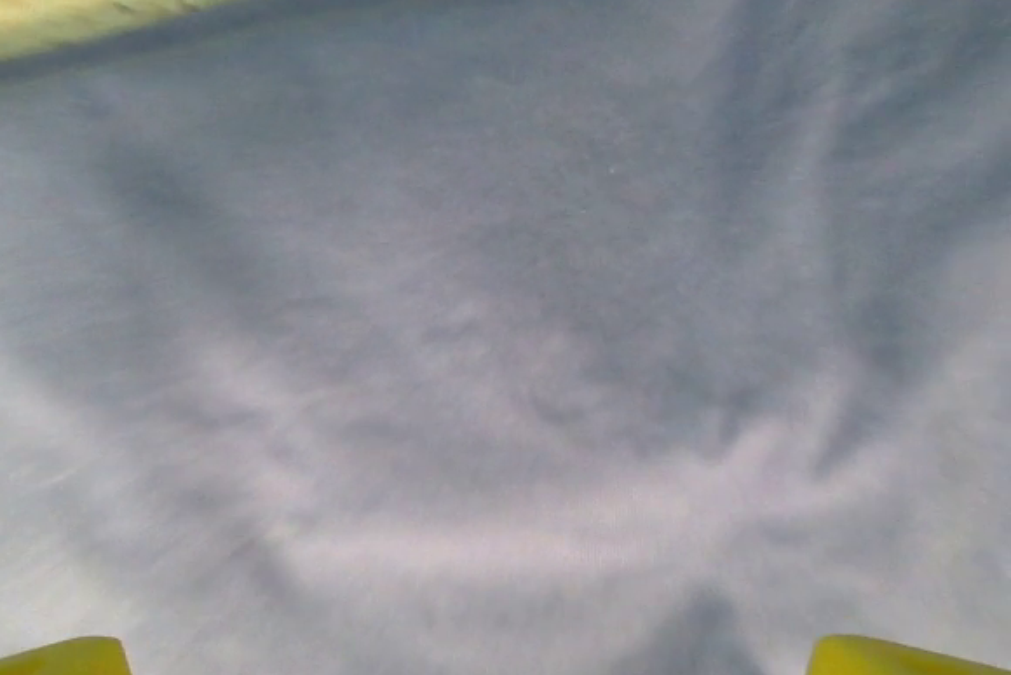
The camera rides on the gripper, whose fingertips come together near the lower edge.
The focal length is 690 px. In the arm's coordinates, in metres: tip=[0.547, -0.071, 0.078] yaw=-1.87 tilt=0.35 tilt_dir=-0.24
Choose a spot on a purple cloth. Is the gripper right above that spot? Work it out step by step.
Purple cloth: at (454, 428)
Spot straight below the gripper: (470, 540)
Error right in the image ≈ -0.003 m
Error up in the image ≈ 0.026 m
Image right, in the arm's axes = (cos(yaw), sin(yaw)) = (cos(-1.87), sin(-1.87)) = (-0.295, -0.956)
Image up, in the arm's axes = (-sin(yaw), cos(yaw)) = (0.956, -0.295)
Move = error right * image right + error up * image up = -0.003 * (-0.295, -0.956) + 0.026 * (0.956, -0.295) = (0.026, -0.005) m
Goal = tip + move = (0.547, -0.071) + (0.026, -0.005) = (0.573, -0.076) m
Distance to move = sqrt(0.026^2 + (-0.005)^2) = 0.026 m
Lined up (within 0.02 m)? 0.026 >= 0.02, so no
